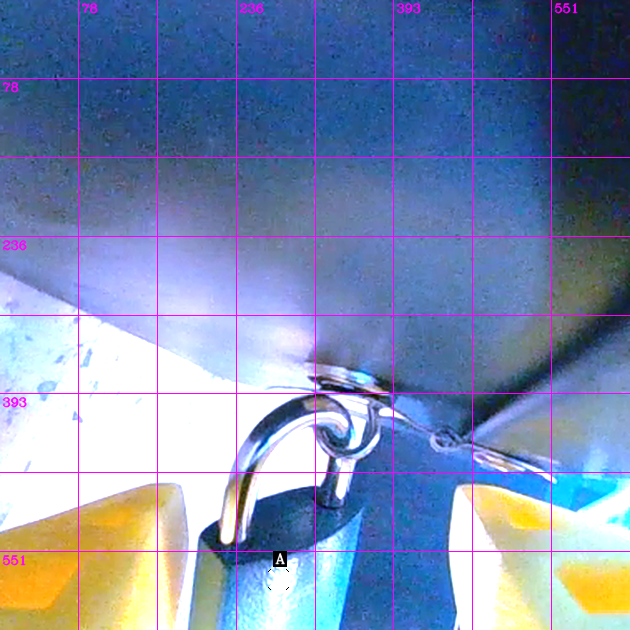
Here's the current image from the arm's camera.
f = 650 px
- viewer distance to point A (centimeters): 8.4
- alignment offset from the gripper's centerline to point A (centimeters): 0.5 to the left and 0.0 down
